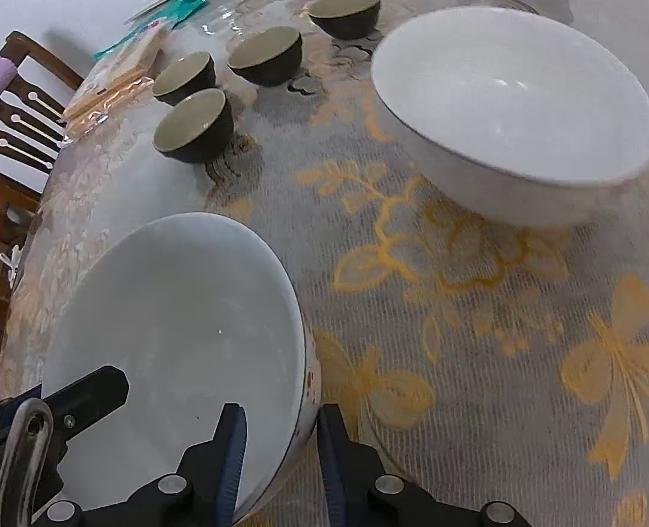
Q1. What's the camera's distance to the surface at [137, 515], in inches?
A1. The surface at [137, 515] sits about 2.1 inches away.

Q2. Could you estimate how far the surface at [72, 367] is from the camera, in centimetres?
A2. Maybe 13.3 centimetres.

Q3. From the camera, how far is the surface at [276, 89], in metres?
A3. About 0.266 metres.

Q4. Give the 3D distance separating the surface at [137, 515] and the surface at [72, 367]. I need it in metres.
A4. It comes to 0.110 metres.

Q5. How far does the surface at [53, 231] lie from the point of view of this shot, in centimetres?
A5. It's 29.4 centimetres away.

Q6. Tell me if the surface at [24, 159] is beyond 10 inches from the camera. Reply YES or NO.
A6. YES

